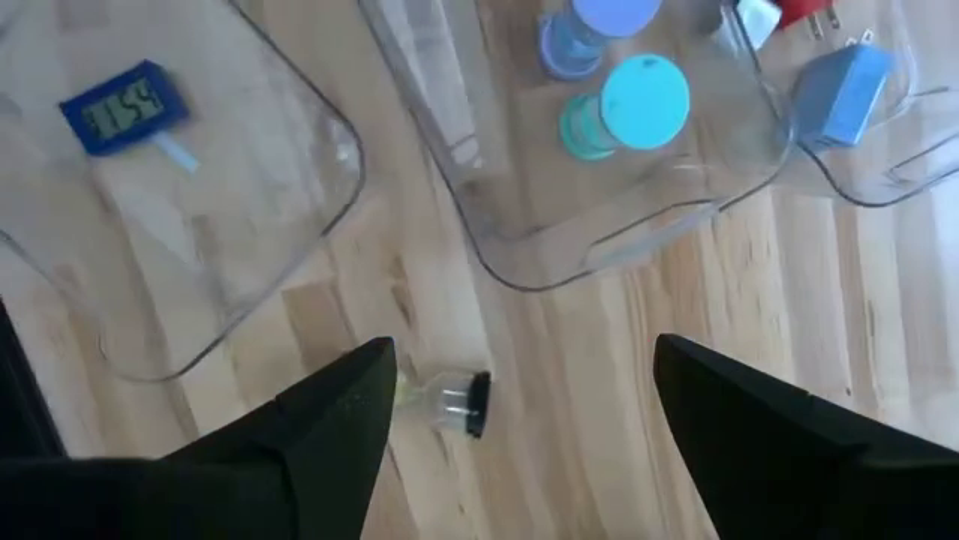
Input: Need to know how long the flat blue rectangle at (125, 108) is before moving on. Answer in inches. Number only.
Output: 2.6
Input: I'd like to know the distance between the flat blue rectangle at (125, 108) and the black cap at (478, 404). Answer in inches. Number only.
Output: 11.6
Input: Depth reading at the black cap at (478, 404) in inches? Number only.
Output: 13.6
Input: Camera distance of the flat blue rectangle at (125, 108) in inches? Number only.
Output: 11.5
